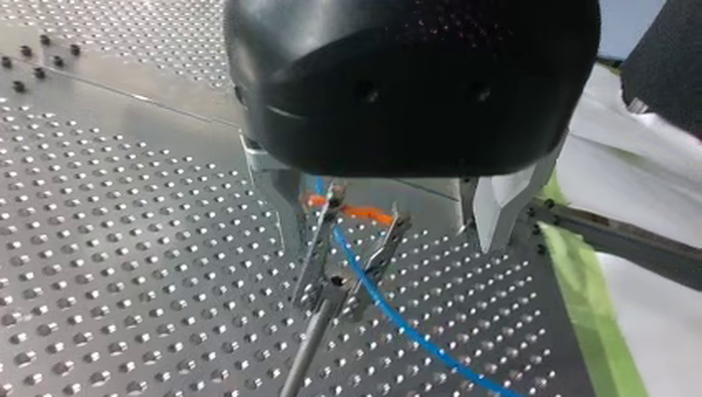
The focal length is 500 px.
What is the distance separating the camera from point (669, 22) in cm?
98.6

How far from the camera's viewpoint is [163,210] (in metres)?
0.384

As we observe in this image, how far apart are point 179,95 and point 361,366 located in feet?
1.100

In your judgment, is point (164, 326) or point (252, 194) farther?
point (252, 194)

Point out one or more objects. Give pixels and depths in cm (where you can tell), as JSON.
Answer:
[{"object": "fork clip", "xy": [338, 282], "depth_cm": 21.4}, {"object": "blue cable", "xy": [398, 320]}]

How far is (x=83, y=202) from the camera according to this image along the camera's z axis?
0.364 metres

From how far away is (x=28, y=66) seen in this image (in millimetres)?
467

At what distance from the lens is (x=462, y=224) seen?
484mm

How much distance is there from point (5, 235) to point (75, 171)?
77mm

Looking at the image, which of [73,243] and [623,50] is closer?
[73,243]

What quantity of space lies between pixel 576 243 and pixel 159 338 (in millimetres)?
403

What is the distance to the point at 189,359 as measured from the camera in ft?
0.978

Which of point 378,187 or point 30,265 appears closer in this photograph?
point 30,265

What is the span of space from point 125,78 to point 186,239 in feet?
0.741

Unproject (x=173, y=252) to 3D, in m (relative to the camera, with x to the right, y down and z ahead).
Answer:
(-0.130, 0.027, 0.356)

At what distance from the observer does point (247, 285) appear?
35.1 cm

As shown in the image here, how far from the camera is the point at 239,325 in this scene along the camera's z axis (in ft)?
1.081

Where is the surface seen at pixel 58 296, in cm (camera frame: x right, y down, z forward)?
(-17.9, 5.0, 30.3)
